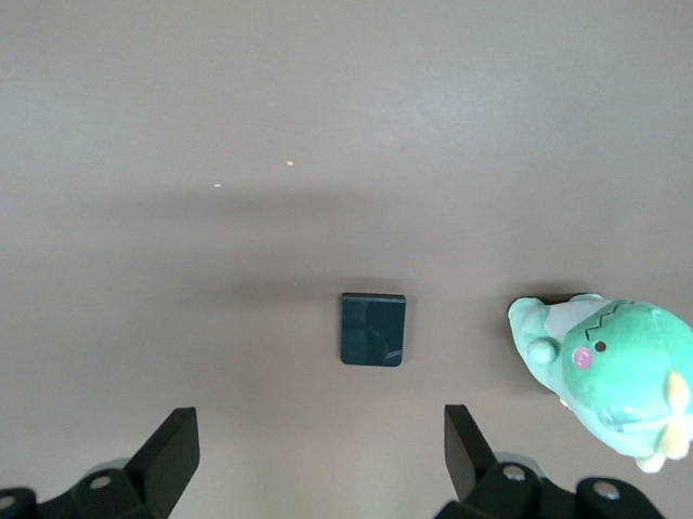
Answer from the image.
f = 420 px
how far away is the plush toy at (x=614, y=359) from the camera in this shot
Options: 185 mm | 308 mm
308 mm
How much lateral travel brings the tool tip in line with the plush toy at (x=614, y=359)?
Options: right by 209 mm | left by 209 mm
right by 209 mm
